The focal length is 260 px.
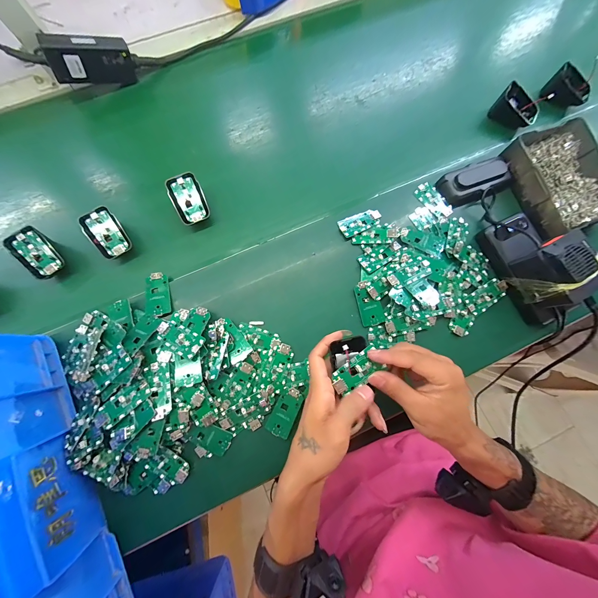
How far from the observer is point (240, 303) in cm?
36.7

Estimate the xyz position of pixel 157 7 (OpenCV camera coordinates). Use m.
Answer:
(-0.274, -0.567, 0.499)

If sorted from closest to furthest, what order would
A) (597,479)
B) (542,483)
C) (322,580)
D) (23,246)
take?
(322,580) < (542,483) < (23,246) < (597,479)

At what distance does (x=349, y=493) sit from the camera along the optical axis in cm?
37.4

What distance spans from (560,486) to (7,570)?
53.2 centimetres

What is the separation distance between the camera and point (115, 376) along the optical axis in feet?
1.006

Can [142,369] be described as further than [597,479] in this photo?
No

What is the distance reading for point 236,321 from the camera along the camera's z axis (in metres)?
0.361

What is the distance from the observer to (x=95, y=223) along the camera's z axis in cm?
36.3

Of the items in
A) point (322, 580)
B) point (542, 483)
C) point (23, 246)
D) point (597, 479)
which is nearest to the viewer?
point (322, 580)

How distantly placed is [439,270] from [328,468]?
0.296 metres

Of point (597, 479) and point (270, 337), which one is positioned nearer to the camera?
point (270, 337)

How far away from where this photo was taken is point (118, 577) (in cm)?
29.1

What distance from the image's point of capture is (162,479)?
0.318 meters

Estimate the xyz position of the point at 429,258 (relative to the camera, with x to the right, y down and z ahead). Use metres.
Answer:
(0.190, -0.059, 0.374)

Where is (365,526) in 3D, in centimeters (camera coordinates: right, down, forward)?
(9.0, 30.7, 34.8)

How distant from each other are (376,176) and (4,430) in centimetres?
84.9

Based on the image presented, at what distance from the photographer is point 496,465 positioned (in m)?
0.269

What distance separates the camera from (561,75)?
433 mm

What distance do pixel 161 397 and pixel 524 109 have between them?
2.318 ft

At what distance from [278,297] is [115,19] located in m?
0.629

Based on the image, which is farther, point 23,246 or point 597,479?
point 597,479

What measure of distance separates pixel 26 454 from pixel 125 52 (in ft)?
1.901
